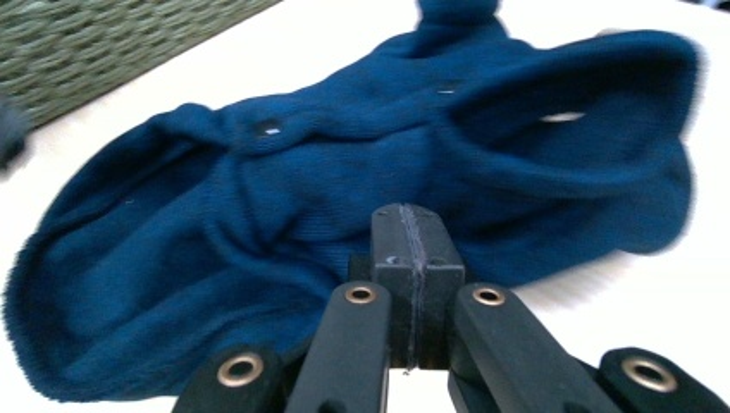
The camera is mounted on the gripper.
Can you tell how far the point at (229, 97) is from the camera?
It's roughly 28.9 cm from the lens.
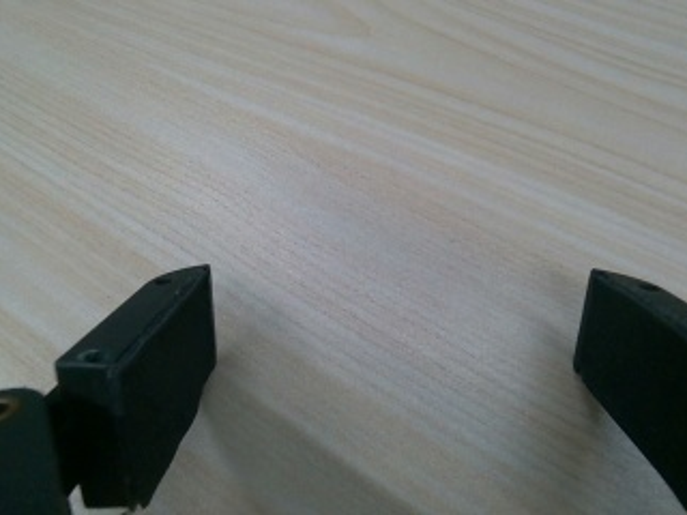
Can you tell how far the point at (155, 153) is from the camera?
It's roughly 13.3 cm from the lens.
